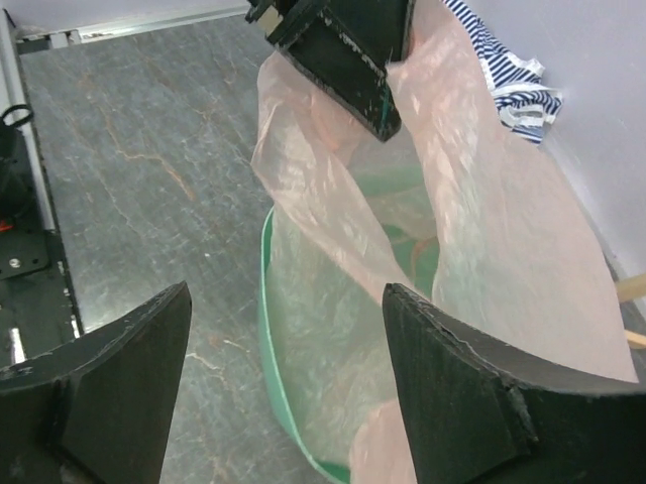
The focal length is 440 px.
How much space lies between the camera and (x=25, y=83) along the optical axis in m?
0.571

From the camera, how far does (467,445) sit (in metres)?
0.082

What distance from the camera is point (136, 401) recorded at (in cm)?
9.5

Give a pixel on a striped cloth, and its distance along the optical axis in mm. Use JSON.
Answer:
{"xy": [511, 76], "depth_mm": 664}

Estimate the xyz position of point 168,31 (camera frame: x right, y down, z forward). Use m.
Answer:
(-0.237, -0.321, 0.647)

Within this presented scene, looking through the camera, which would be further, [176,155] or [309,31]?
[176,155]

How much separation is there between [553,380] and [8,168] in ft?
1.708

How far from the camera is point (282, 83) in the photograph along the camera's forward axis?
21.8cm

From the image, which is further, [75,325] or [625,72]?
[625,72]

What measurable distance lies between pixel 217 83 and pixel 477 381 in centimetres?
63.9

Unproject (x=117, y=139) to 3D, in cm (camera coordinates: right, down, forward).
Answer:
(-27.8, -13.9, 57.0)

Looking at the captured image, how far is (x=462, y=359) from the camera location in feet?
0.279

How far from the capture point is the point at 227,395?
19.30 inches

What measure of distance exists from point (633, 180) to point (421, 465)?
26.39 inches

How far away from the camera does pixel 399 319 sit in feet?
0.429

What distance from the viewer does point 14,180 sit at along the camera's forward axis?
46.9 centimetres

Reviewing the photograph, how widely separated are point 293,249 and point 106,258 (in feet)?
1.153
